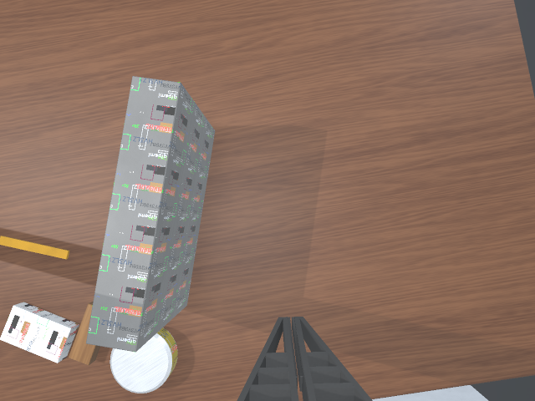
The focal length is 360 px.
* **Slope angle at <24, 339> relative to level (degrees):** 0°
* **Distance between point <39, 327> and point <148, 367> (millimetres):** 166 mm
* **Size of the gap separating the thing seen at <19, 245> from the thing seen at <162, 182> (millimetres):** 137 mm
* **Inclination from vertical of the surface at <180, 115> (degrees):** 0°
